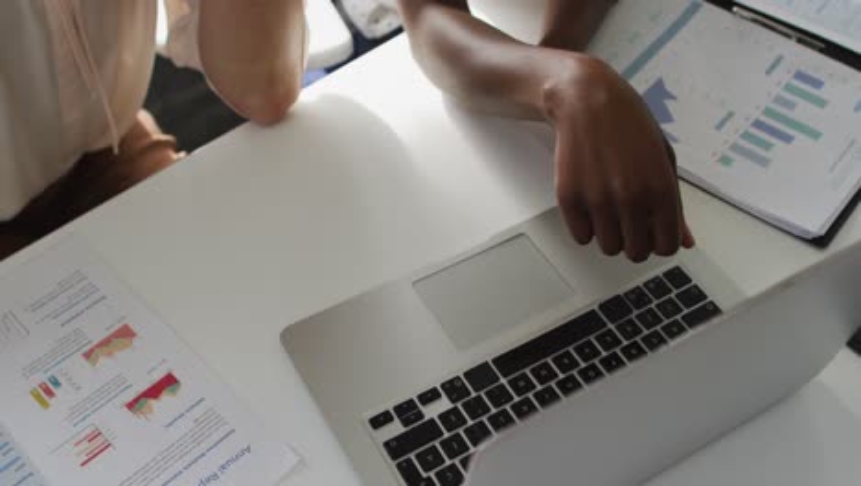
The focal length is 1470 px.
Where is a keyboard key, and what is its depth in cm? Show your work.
Location: (549, 343)
Endpoints: (497, 369), (602, 317)
Size in the image = √((602 − 497)² + (369 − 317)²) = 117 px
Physical size ≈ 8.8 cm
Distance from the camera = focal length × physical size / size in the image = 1470 × 8.8 / 117 = 110.6 cm
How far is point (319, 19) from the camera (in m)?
1.402
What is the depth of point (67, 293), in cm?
116.0
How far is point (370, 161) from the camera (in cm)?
124.0
